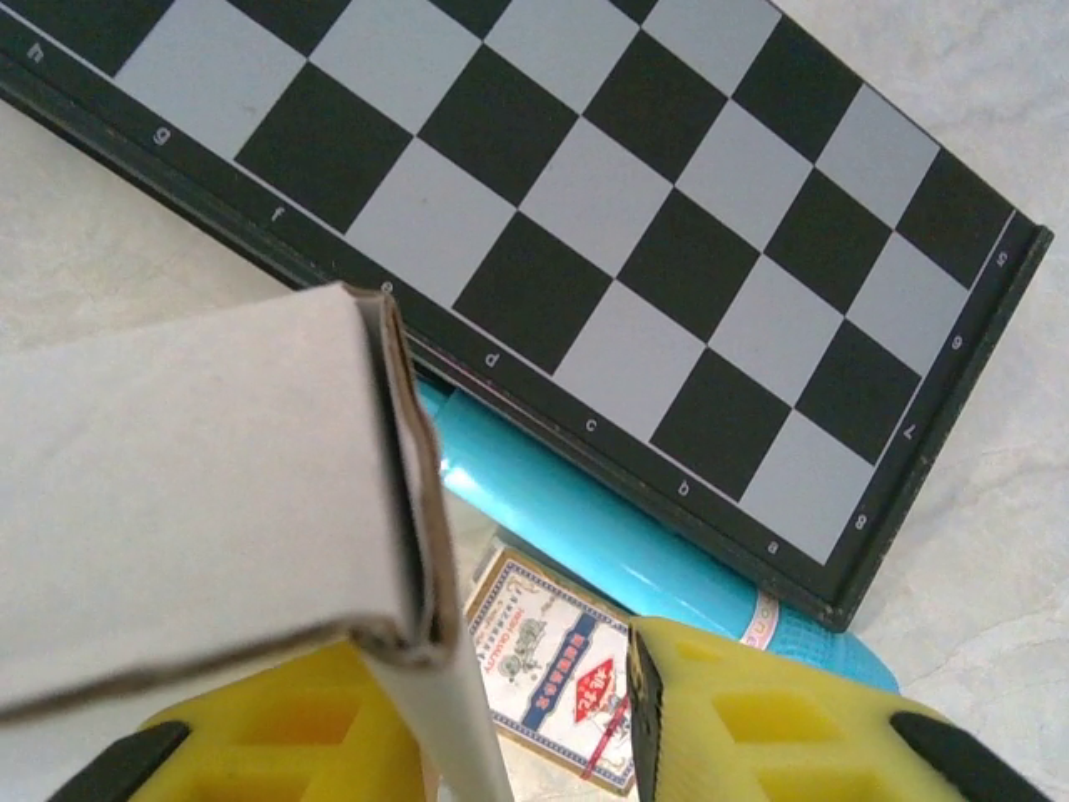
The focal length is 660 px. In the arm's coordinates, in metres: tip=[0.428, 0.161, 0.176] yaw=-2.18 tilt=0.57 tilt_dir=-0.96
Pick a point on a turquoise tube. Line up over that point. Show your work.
Turquoise tube: at (498, 468)
Where the gripper would land: (444, 529)
Gap right in the image ≈ 0.016 m
Gap up in the image ≈ 0.022 m
Image right, in the arm's axes = (cos(yaw), sin(yaw)) = (cos(-2.18), sin(-2.18)) = (-0.572, -0.820)
Image up, in the arm's axes = (-sin(yaw), cos(yaw)) = (0.820, -0.572)
Move = gap right × image right + gap up × image up = 0.016 × (-0.572, -0.820) + 0.022 × (0.820, -0.572) = (0.009, -0.026) m
Goal = tip + move = (0.428, 0.161) + (0.009, -0.026) = (0.437, 0.135) m
Distance to move = √(0.009² + (-0.026)²) = 0.028 m
Already lined up (within 0.02 m)? 0.028 ≥ 0.02, so no
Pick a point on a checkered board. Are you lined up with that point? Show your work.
Checkered board: at (655, 226)
Where the gripper would land: (444, 529)
Gap right in the image ≈ 0.069 m
Gap up in the image ≈ 0.104 m
Image right, in the arm's axes = (cos(yaw), sin(yaw)) = (cos(-2.18), sin(-2.18)) = (-0.572, -0.820)
Image up, in the arm's axes = (-sin(yaw), cos(yaw)) = (0.820, -0.572)
Move = gap right × image right + gap up × image up = 0.069 × (-0.572, -0.820) + 0.104 × (0.820, -0.572) = (0.046, -0.116) m
Goal = tip + move = (0.428, 0.161) + (0.046, -0.116) = (0.474, 0.045) m
Distance to move = √(0.046² + (-0.116)²) = 0.125 m
Lined up (within 0.02 m)? 0.125 ≥ 0.02, so no
